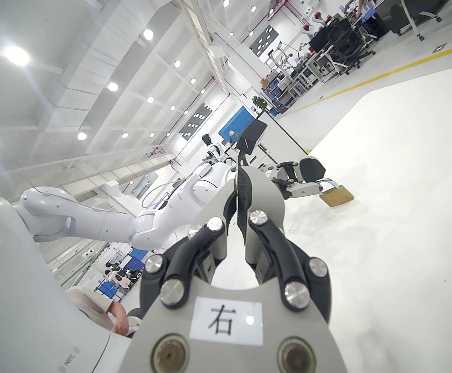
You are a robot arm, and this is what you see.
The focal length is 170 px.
**Give the depth of the brass padlock @ <334, 197> relative to the camera. Give it in cm. Digits only.**
29.3

**The brass padlock @ <334, 197> — how wide is it in reality? Give it in cm. Digits only.**
4.3

